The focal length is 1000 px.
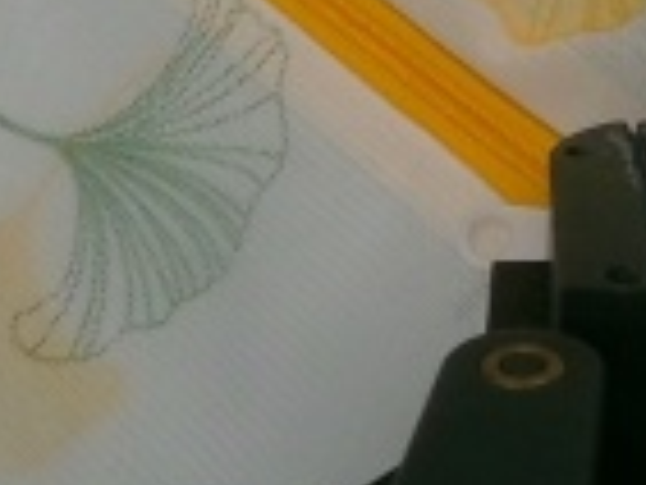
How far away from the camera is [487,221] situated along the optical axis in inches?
4.87

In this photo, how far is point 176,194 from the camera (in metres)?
0.145

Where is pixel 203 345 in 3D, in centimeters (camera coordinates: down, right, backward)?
(1.3, -1.4, -13.8)

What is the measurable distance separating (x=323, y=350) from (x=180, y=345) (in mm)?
20

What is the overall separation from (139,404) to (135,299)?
0.046 ft

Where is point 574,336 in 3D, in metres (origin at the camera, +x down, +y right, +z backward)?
(0.007, 0.019, -0.076)

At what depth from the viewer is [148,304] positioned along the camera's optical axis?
0.469 ft

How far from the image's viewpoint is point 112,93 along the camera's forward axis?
154 millimetres

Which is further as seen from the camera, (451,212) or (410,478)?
(451,212)

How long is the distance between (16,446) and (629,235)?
3.82 inches

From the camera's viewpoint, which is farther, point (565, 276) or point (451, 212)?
point (451, 212)

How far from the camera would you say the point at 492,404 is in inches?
2.62

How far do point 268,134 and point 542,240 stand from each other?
46mm

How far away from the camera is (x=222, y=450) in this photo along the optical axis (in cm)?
13.3

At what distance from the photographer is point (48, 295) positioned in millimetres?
150

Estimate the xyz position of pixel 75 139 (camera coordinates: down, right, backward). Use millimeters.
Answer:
(-15, -34, -155)

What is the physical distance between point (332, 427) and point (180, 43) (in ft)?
0.199

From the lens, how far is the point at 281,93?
142 mm

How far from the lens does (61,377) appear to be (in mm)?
146
